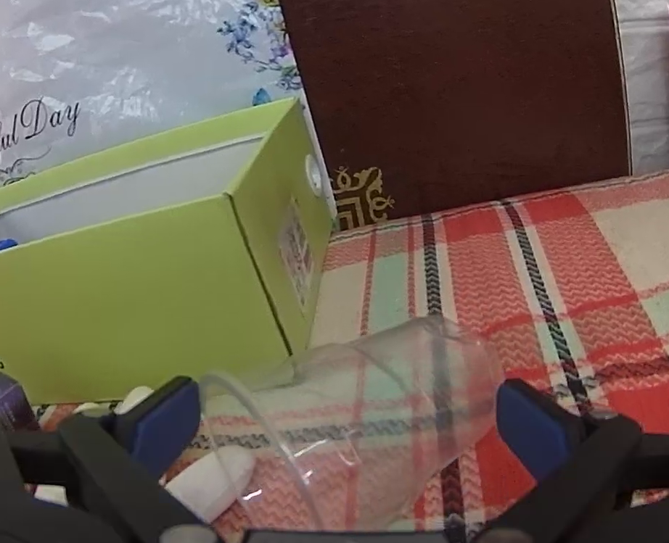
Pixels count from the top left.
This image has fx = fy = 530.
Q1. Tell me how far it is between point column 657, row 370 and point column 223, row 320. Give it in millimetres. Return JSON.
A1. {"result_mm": 170}

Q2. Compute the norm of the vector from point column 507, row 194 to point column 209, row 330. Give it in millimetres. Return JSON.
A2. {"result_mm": 228}

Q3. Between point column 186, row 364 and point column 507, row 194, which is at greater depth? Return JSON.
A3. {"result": "point column 507, row 194"}

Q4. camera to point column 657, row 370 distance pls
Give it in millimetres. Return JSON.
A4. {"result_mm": 174}

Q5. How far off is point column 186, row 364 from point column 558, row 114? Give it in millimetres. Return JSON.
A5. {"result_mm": 271}

